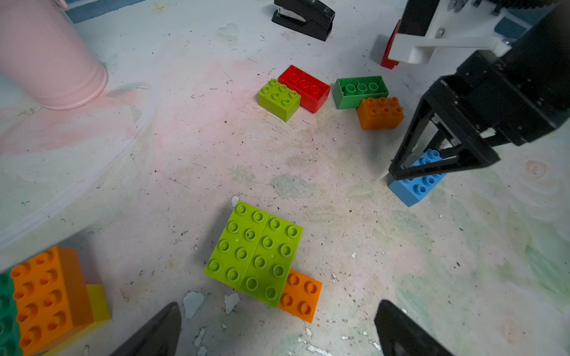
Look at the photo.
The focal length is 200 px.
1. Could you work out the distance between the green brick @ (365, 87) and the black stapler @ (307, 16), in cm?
15.3 cm
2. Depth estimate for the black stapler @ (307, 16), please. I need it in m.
0.313 m
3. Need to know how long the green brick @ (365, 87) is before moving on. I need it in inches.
2.7 in
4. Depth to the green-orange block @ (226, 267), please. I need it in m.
0.160 m
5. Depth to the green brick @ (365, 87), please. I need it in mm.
263 mm
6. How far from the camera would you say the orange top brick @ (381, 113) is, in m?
0.248 m
